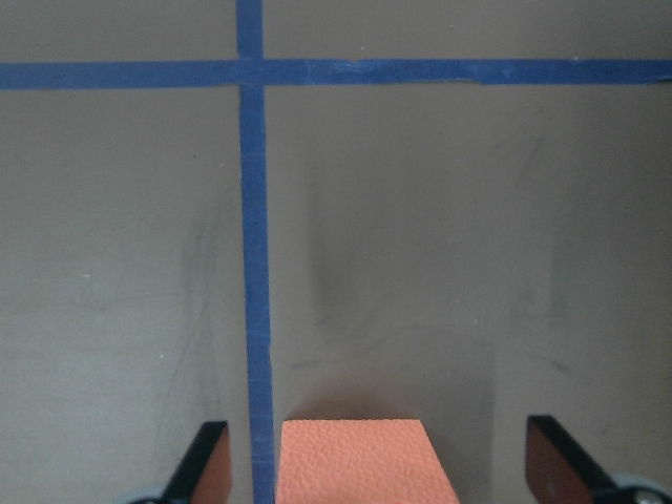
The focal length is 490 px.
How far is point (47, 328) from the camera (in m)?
0.197
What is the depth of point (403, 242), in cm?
19.9
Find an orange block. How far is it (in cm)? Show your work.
Pixel: (334, 461)
Endpoints: (280, 462), (438, 462)
Apparent size = 438 − 280 = 158 px
Real size ≈ 5.7 cm
Depth = focal length × real size ÷ apparent size = 490 × 5.7 ÷ 158 = 17.7 cm
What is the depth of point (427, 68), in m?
0.190
